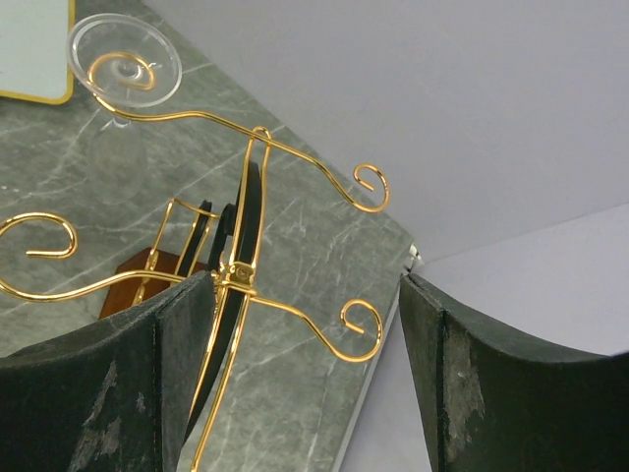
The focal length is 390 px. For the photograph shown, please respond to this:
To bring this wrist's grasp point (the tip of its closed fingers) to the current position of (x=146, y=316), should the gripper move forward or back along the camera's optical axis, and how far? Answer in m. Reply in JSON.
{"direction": "back", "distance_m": 0.051}

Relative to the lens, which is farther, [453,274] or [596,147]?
[453,274]

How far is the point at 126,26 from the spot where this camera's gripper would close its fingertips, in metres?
0.24

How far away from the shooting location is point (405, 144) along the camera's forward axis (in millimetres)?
589

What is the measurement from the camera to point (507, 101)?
47.0 cm

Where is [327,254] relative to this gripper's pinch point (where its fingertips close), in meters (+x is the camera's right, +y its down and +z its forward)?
(0.013, 0.017, 0.484)

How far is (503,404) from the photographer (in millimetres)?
65

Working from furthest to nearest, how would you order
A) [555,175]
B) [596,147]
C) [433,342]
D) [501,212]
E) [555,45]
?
[501,212], [555,175], [596,147], [555,45], [433,342]

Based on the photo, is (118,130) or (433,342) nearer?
(433,342)

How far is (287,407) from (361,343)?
156 mm

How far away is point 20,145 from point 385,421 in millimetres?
599

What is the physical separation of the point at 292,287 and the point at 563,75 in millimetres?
433

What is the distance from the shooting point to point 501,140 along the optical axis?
510 mm

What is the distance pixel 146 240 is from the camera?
0.49 meters

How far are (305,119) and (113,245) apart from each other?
0.35m

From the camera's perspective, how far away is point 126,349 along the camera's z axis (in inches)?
3.28

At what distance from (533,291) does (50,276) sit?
59.2 cm

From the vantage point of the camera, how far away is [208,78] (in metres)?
0.61

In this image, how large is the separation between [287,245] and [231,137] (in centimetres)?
18.9

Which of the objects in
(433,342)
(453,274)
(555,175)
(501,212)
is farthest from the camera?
(453,274)

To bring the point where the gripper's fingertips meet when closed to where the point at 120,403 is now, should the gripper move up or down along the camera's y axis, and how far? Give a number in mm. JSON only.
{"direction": "down", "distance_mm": 19}

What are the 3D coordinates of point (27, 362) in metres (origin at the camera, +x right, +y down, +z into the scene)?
(-0.050, 0.022, 0.065)

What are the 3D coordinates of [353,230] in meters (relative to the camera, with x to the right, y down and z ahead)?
(0.055, -0.005, 0.676)

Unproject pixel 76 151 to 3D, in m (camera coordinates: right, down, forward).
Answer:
(-0.305, -0.101, 0.474)

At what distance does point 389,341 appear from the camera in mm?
674

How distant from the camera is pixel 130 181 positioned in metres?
0.50

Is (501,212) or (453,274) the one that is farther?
(453,274)
